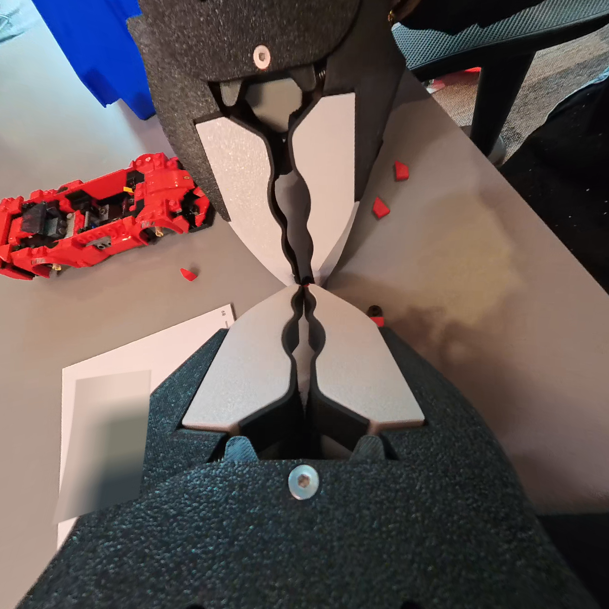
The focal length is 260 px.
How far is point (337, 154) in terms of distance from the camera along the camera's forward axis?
0.356 ft

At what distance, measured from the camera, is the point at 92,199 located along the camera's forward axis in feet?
0.692

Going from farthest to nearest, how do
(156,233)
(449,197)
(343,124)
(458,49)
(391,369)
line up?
1. (458,49)
2. (156,233)
3. (449,197)
4. (343,124)
5. (391,369)

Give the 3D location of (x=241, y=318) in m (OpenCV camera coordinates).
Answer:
(-0.025, 0.005, 0.102)

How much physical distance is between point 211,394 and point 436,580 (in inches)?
2.33

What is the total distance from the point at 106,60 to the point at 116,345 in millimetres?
233

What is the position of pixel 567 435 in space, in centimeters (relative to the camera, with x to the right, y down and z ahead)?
(12.0, 6.0, 11.6)

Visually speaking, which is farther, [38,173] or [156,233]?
[38,173]

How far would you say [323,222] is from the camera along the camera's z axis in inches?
4.95

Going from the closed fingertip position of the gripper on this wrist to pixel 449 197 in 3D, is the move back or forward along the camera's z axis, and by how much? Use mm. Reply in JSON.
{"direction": "forward", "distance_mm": 23}

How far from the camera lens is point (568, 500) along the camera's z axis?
109mm

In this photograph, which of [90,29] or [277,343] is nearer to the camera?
[277,343]

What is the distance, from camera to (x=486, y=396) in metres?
0.127

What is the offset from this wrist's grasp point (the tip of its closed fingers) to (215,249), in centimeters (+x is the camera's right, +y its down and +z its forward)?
(-6.6, -3.2, 4.6)

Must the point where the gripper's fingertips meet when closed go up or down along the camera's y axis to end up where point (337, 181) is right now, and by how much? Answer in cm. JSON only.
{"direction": "up", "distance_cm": 4.7}

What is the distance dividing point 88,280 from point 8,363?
8.0 cm

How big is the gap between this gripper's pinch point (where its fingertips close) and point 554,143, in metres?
0.239

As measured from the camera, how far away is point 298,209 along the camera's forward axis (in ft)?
0.616

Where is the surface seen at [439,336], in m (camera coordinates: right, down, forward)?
(0.074, 0.018, 0.140)

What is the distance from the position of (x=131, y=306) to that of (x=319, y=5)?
0.636ft

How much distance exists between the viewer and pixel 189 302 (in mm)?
179

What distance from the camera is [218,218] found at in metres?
0.199

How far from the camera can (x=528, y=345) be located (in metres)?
0.131

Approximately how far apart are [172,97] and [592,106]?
297 mm

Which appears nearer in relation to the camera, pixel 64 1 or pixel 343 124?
pixel 343 124

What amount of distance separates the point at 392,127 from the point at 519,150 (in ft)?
0.478

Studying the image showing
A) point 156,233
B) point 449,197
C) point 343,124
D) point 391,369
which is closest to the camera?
point 391,369
